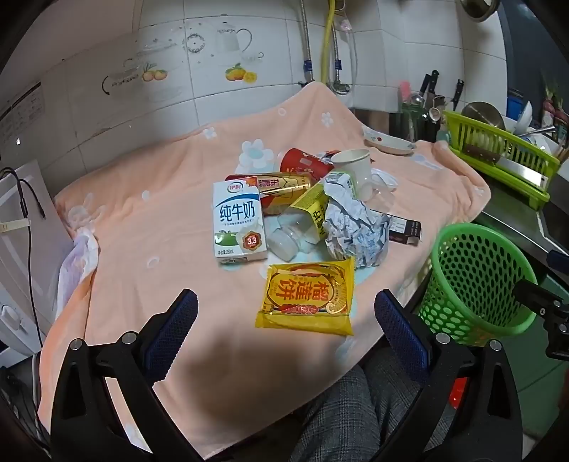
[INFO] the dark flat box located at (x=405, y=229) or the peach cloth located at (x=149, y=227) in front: the dark flat box
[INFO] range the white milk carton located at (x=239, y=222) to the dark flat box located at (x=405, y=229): 23.0cm
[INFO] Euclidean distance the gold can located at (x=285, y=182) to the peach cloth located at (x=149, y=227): 28.1cm
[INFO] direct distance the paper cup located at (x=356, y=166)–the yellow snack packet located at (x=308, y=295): 22.7cm
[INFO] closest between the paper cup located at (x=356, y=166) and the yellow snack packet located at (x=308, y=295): the yellow snack packet
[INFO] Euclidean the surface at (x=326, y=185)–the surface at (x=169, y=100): 46.4cm
